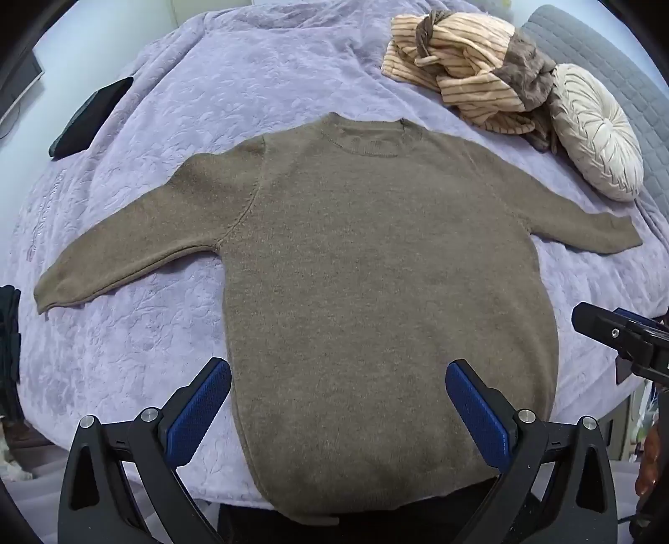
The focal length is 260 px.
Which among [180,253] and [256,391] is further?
[180,253]

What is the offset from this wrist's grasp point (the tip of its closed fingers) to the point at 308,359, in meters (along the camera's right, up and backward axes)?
(-0.024, -0.032, -0.094)

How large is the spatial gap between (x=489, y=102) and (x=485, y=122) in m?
0.083

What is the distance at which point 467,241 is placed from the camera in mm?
282

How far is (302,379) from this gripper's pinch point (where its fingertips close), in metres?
0.103

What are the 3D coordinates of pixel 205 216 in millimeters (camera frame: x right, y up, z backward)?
(-155, 81, -275)

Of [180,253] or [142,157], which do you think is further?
[142,157]

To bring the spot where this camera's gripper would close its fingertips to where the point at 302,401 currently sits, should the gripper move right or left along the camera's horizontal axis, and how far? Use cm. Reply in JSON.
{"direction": "left", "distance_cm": 2.8}

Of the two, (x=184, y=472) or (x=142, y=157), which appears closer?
(x=184, y=472)

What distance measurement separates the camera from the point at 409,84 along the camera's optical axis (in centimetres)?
41.0

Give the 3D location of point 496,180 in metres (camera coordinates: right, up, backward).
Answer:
(0.257, 0.164, -0.327)

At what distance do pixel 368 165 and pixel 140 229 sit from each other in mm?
315

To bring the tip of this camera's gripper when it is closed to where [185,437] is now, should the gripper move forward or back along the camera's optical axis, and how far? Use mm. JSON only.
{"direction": "back", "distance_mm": 66}

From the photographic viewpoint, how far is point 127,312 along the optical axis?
232mm

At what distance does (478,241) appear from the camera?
0.931ft

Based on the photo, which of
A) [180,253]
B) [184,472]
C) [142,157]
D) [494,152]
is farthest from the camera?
[494,152]

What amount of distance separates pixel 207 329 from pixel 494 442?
0.250 m

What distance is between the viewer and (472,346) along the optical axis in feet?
0.768

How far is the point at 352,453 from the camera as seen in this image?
19.1 cm

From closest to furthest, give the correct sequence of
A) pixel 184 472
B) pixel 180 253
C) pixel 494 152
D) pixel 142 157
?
pixel 184 472, pixel 180 253, pixel 142 157, pixel 494 152

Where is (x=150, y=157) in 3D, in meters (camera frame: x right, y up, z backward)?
(-0.301, 0.207, -0.303)

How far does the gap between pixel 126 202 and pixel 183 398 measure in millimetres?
366

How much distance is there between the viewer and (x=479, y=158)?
1.108 feet

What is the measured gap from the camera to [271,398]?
8.19 inches

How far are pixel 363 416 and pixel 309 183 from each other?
0.259 m

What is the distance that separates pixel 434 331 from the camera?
0.785 feet

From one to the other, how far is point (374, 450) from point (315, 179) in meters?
0.298
